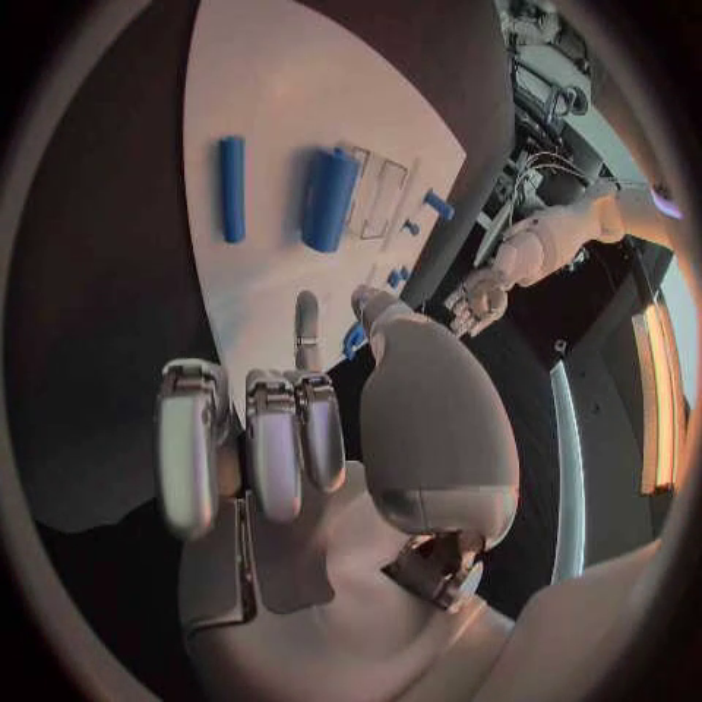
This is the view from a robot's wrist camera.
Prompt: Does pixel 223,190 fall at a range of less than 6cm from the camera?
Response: no

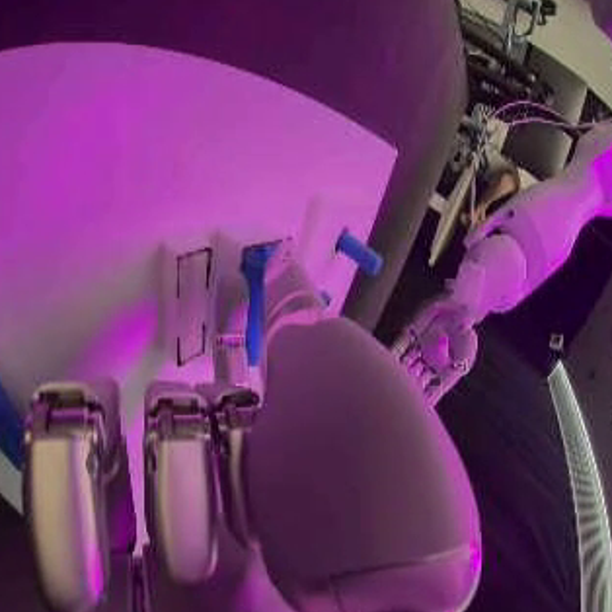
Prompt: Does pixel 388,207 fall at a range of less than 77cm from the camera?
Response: yes

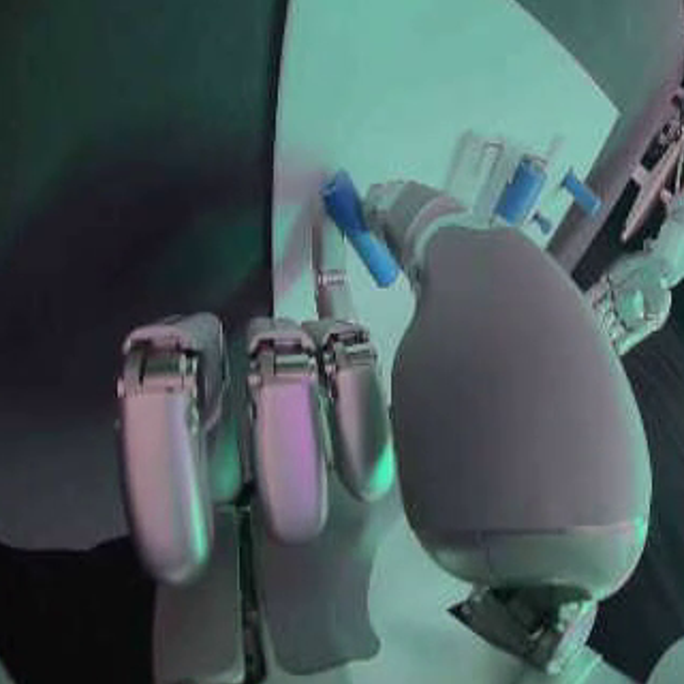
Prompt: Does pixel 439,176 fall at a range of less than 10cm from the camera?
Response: no

